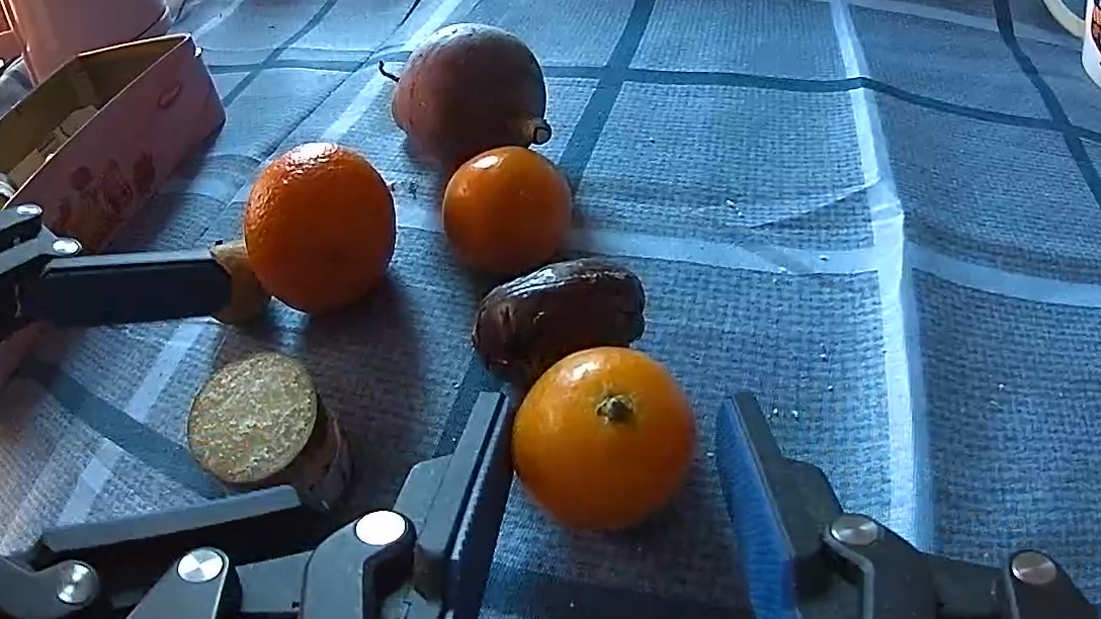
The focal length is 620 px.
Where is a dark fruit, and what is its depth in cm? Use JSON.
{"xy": [560, 320], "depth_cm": 12.7}
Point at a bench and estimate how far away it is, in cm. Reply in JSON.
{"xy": [957, 180], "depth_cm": 19.5}
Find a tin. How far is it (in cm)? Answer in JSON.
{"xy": [97, 150], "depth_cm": 19.1}
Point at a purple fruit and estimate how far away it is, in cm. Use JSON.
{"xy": [467, 92], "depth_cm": 18.0}
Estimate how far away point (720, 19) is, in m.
0.292
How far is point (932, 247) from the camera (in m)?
0.169
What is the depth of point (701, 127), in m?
0.225
